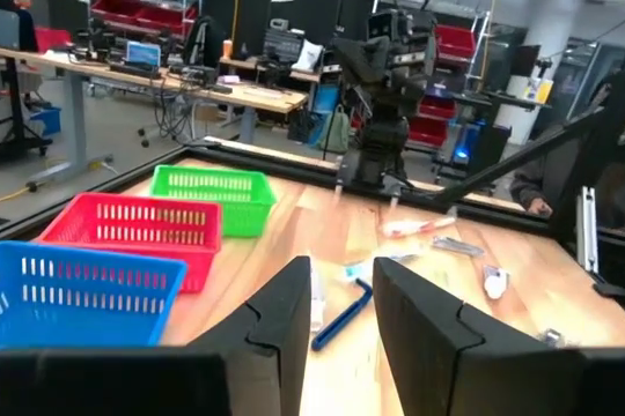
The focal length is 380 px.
To bring the jaws onto the blue basket at (35, 295) vertically in the wrist view, the gripper should travel twelve centimetres down.
Centering the tool tip on the blue basket at (35, 295) calls for a sideways translation of twenty-four centimetres left.
The fingertips would draw level with the blue basket at (35, 295) after a forward move of seventeen centimetres.
